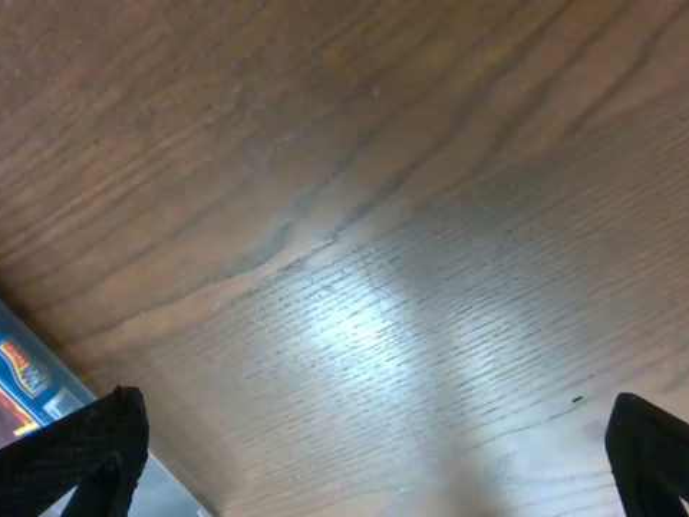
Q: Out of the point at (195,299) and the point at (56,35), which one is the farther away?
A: point at (195,299)
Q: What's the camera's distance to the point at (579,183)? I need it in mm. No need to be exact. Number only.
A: 219
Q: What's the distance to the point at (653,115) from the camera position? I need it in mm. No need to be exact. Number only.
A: 204
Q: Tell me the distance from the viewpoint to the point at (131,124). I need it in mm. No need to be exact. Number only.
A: 222
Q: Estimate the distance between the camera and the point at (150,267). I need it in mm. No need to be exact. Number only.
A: 254
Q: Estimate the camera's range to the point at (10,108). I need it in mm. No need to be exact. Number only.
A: 222
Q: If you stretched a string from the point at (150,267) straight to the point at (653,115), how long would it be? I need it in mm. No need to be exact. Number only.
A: 260
